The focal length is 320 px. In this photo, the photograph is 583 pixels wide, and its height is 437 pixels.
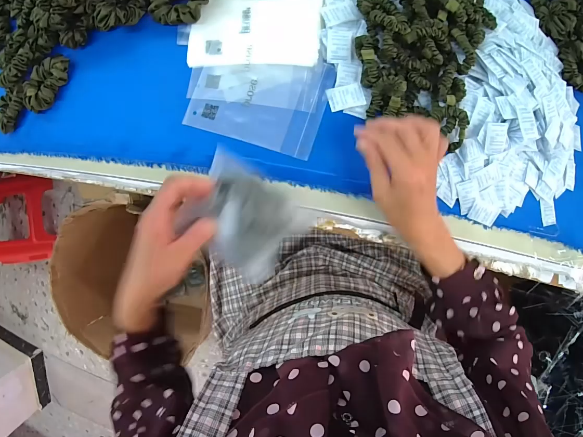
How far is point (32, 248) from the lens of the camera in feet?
3.30

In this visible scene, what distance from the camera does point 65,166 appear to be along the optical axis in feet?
1.37

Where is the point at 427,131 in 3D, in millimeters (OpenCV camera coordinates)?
(141, -92, 301)

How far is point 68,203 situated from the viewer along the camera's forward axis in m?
1.14

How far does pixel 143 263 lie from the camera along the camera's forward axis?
0.30m

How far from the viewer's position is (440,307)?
0.36 meters

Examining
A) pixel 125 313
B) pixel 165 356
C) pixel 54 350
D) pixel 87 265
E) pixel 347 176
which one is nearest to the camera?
pixel 125 313

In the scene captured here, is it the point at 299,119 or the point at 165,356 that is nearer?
the point at 165,356

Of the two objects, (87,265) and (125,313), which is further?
(87,265)

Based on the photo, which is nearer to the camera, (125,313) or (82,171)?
(125,313)

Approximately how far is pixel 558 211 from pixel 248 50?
0.55m

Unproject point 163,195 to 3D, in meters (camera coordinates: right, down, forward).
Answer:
(-0.126, -0.024, 0.297)

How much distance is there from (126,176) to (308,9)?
1.155ft

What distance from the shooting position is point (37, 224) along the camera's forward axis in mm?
1116

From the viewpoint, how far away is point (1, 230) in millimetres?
1130

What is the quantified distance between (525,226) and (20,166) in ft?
2.82

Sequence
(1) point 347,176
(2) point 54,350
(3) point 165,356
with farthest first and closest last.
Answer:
(2) point 54,350 → (1) point 347,176 → (3) point 165,356

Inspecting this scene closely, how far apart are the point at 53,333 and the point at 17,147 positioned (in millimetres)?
1190

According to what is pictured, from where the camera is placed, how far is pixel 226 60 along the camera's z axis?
0.40m

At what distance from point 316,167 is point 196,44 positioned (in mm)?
250

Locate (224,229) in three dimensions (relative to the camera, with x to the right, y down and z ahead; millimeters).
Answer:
(-71, 11, 334)

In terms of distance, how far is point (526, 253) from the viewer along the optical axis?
15.84 inches

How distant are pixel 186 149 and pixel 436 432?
42.5 cm
